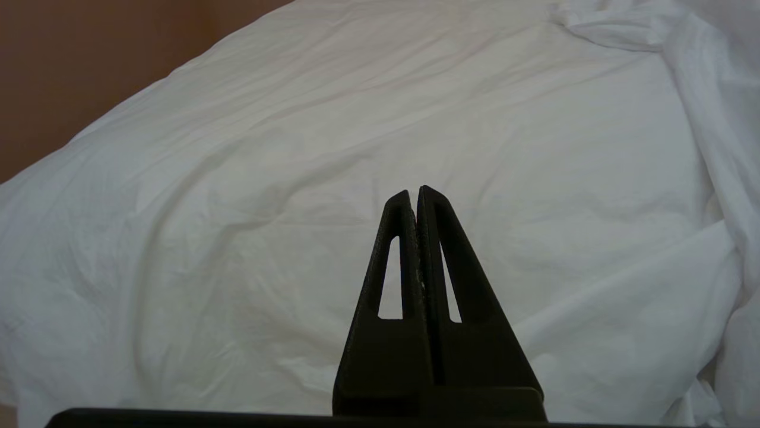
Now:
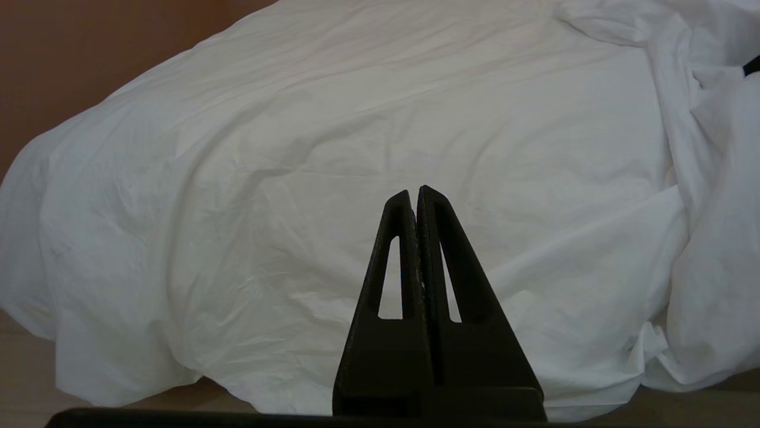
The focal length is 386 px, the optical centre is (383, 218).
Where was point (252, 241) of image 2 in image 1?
[228, 303]
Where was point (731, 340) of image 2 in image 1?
out of view
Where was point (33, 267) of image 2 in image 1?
out of view
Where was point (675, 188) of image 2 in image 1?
[722, 224]
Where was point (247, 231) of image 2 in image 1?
[222, 293]
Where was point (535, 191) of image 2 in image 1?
[551, 233]
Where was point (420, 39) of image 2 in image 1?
[408, 54]
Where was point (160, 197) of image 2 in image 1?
[121, 260]
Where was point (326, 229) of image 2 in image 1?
[310, 288]
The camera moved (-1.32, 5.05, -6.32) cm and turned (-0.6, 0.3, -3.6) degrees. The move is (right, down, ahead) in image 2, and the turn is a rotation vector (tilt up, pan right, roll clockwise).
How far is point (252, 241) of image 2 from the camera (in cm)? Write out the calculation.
Match in image 1: (228, 303)
Lens distortion: small
Without the rotation = (228, 303) rotated by (0.6, -0.3, 3.6) degrees = (221, 289)
Parallax in y = 289 − 241 = 48 px
Pixels from centre = 289 − 218 = 71 px
Depth = (focal length × move down − pixels from centre × move ahead) ÷ parallax = (386 × 5.05 − 71 × (-6.32)) ÷ 48 = (1949.3 − (-448.72)) ÷ 48 = 2398.02 ÷ 48 = 50.0 cm
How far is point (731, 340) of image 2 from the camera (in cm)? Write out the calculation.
Match in image 1: out of view, so can't triangulate
Depth by eye ≈ 35.3 cm
